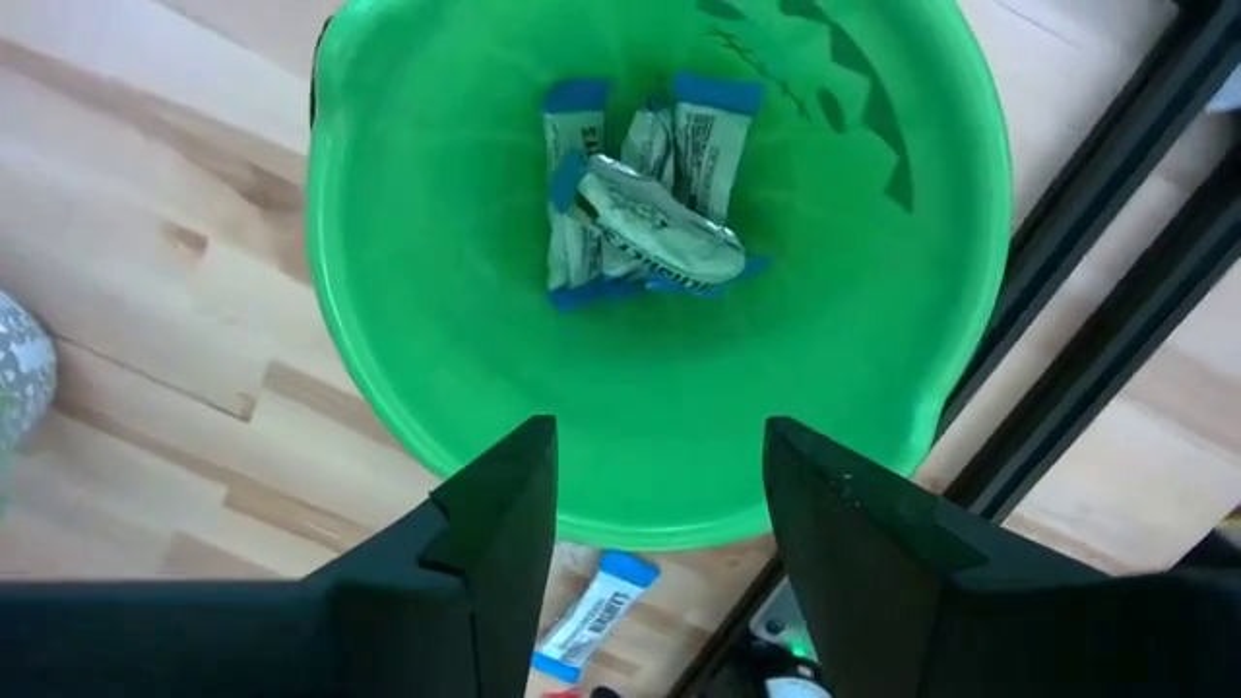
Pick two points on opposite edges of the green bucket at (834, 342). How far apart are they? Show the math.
Physical size ~ 16.7 cm
Opposite edges: (313, 274), (1001, 274)
Size in the image = 1001 - 313 = 688 px
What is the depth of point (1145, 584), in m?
0.04
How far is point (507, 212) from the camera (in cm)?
25.1
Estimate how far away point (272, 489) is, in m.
0.34
